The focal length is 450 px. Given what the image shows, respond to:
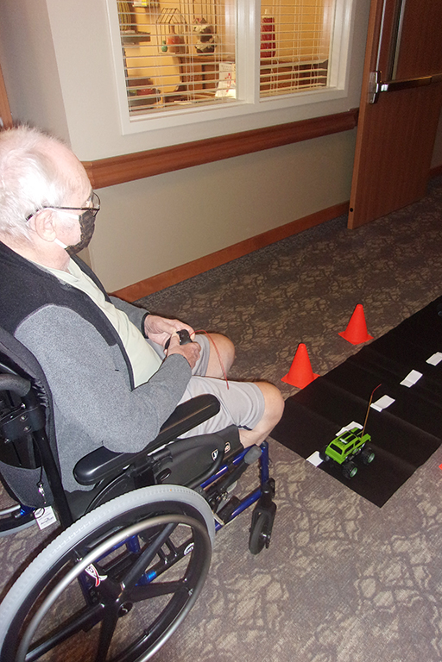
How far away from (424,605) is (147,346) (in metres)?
0.99

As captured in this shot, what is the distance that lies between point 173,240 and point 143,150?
55cm

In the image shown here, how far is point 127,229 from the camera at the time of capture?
2391mm

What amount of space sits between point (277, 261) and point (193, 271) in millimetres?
638

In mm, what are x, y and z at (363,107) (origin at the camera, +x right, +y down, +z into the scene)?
(946, -1492, 3014)

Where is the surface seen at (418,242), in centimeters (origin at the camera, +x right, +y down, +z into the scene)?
(143, -64, 329)

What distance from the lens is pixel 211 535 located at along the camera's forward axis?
3.43 ft

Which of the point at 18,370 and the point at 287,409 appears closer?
the point at 18,370

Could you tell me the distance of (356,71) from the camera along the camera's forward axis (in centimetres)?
312

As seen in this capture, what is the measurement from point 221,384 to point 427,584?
778 mm

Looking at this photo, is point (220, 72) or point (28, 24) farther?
point (220, 72)

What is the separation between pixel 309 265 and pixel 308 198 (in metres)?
0.64

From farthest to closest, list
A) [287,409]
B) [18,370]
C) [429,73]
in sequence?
1. [429,73]
2. [287,409]
3. [18,370]

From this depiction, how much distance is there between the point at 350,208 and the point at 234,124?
1.27 m

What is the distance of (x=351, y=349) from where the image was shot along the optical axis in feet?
7.20

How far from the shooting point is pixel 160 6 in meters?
3.71

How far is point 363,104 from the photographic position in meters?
3.00

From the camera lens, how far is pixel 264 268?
301 centimetres

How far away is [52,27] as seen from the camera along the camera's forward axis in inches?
70.1

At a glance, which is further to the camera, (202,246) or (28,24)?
(202,246)

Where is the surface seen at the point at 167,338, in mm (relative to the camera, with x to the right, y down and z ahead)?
(-153, 21, 1285)

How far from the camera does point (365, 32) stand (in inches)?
119

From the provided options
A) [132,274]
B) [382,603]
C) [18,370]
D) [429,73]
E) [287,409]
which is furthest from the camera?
[429,73]
